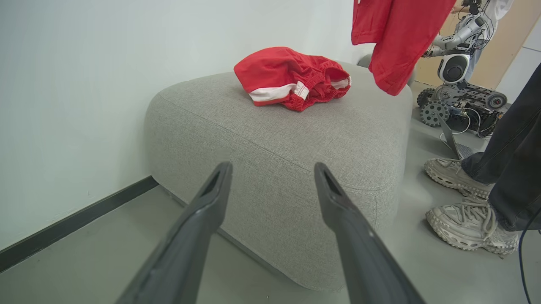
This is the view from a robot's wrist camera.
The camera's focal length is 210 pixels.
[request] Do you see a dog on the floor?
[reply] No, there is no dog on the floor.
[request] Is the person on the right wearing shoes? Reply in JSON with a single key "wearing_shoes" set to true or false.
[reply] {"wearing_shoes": true}
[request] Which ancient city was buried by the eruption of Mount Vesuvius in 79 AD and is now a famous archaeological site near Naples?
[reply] The city was Pompeii.
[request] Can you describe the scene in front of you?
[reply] A grey upholstered seat stands against a pale wall, with a crumpled red and white piece of fabric on top and more red fabric hanging above it. On the right, someone in dark trousers and light sneakers is standing on a grey floor, and a wheeled machine is visible behind them. The two dark fingers of my gripper reach in from the bottom.
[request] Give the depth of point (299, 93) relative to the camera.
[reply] 37.8 cm
